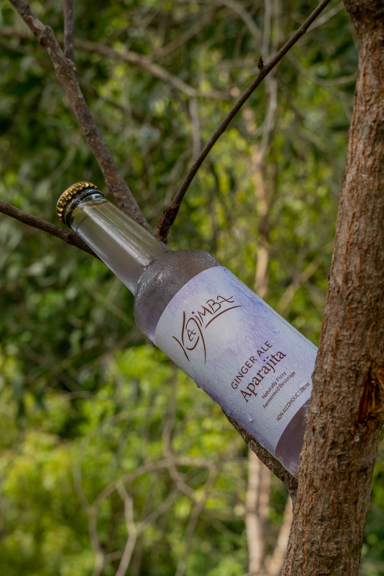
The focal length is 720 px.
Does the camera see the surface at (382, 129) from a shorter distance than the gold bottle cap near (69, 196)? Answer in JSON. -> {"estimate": true}
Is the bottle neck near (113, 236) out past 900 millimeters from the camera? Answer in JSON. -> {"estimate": false}
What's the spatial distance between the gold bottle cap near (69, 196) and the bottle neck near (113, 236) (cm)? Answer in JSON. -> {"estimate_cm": 4.1}
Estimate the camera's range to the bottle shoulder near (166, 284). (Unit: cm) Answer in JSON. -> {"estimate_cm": 45.2}
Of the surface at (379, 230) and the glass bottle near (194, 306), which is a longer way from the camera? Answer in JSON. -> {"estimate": "glass bottle near (194, 306)"}
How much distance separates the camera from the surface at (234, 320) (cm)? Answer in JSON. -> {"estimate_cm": 40.9}
